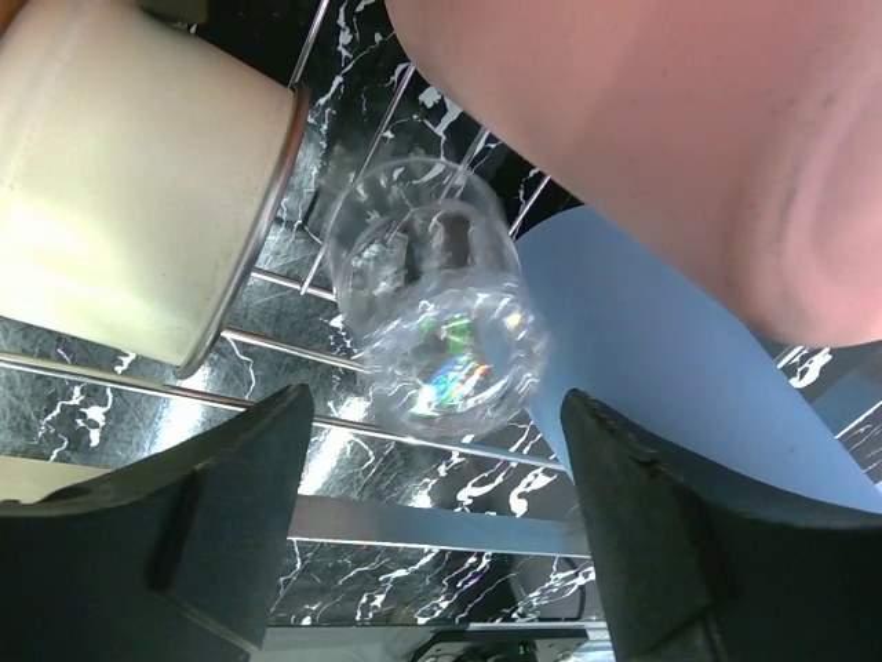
> If a second camera were placed far out along the first camera's view direction, facing back at it, which object would it see as more distant, the beige cup at column 148, row 148 or the light blue cup at column 644, row 341?
A. the light blue cup
B. the beige cup
B. the beige cup
> From the camera's view, which side of the beige cup at column 148, row 148, right or left, is farther from the gripper?
A. left
B. right
A. left
> Taking the beige cup at column 148, row 148 as zero, is the gripper's sideways error toward the camera's left or right?
A. right
B. left
A. right
> If you read the image row by row starting at the bottom edge, which of the beige cup at column 148, row 148 or the light blue cup at column 644, row 341 comes up first?
A. the light blue cup
B. the beige cup
A. the light blue cup
> Would a depth camera at this viewpoint give the beige cup at column 148, row 148 a greater depth reading than the light blue cup at column 644, row 341?
A. yes
B. no
B. no
> If a horizontal line sweeps down the photo from its top edge, which would it touch first, the light blue cup at column 644, row 341 or the beige cup at column 148, row 148?
A. the beige cup
B. the light blue cup
A. the beige cup
